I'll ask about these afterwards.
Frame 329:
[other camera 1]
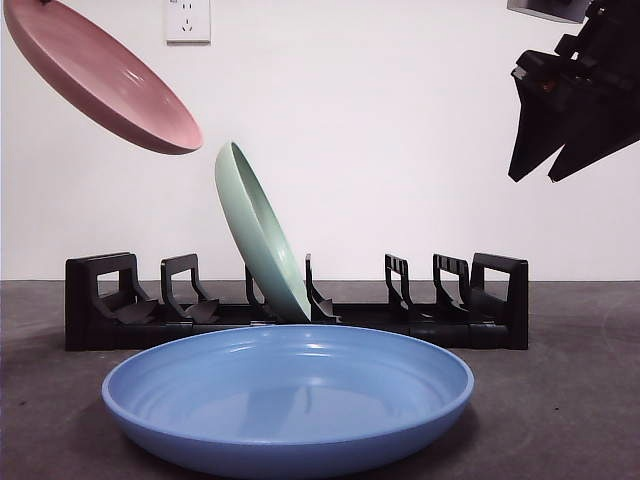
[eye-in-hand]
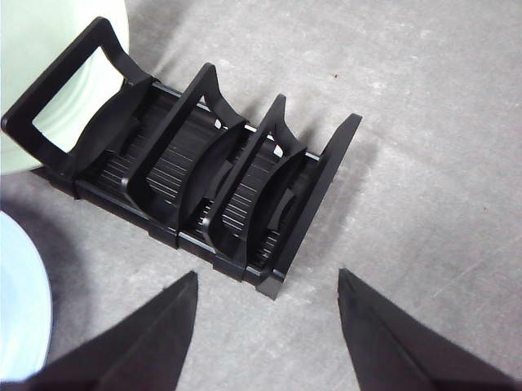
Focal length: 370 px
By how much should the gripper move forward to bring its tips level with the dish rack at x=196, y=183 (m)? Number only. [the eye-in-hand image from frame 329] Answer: 0.145
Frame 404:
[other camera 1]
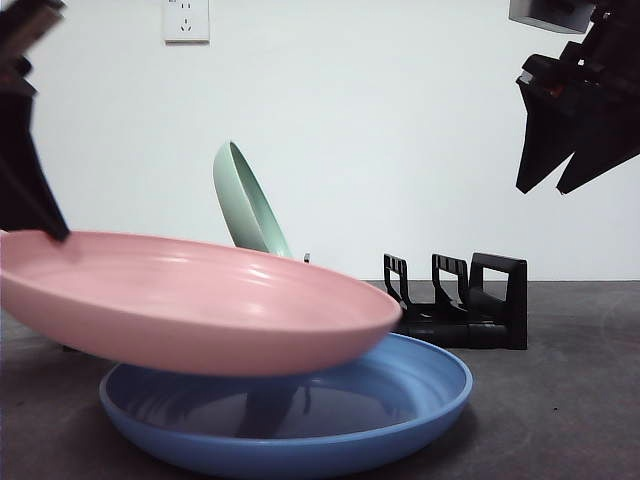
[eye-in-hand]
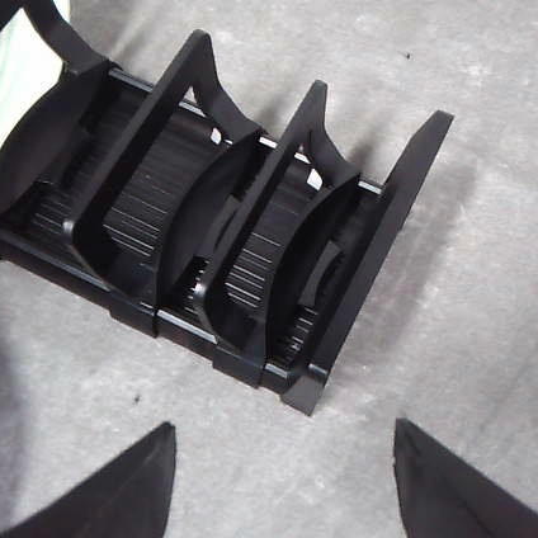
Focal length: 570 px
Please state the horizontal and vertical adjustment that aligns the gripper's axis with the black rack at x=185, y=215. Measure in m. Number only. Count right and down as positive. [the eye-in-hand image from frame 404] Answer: -0.045, -0.016
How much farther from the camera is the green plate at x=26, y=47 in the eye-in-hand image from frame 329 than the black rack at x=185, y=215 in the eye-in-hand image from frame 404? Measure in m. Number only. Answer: 0.059
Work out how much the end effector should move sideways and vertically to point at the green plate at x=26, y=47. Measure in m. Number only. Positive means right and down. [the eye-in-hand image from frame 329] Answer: -0.207, -0.076
